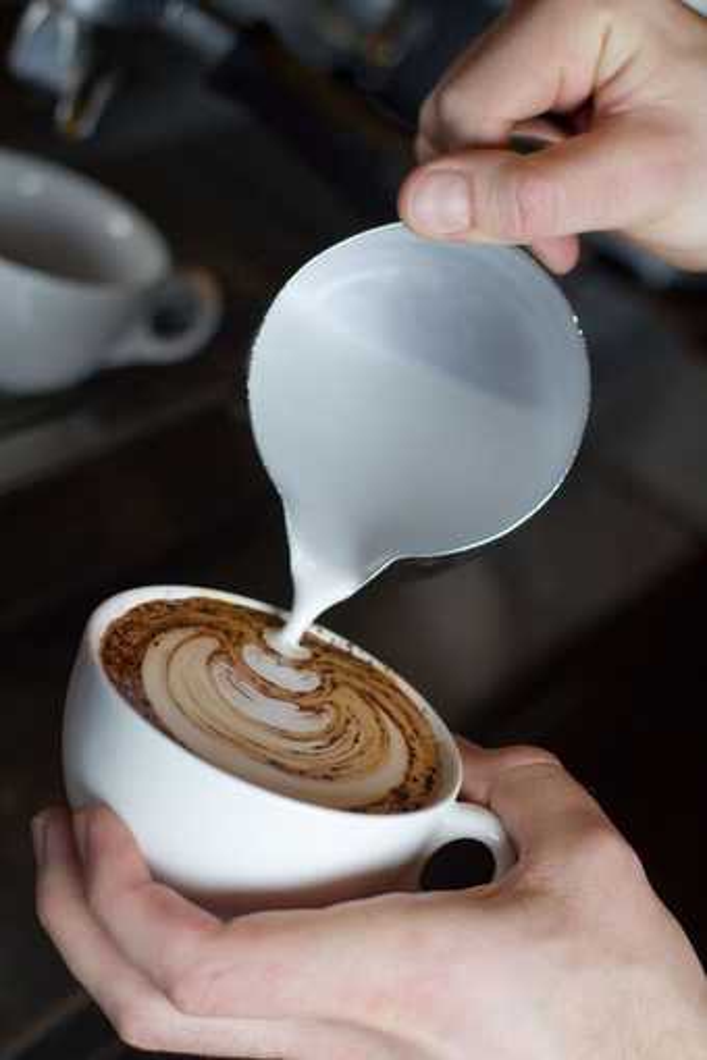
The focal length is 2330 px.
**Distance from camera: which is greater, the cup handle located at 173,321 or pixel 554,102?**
the cup handle located at 173,321

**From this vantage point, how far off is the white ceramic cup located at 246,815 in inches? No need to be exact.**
approximately 21 in

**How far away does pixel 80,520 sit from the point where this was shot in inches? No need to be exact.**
approximately 30 in

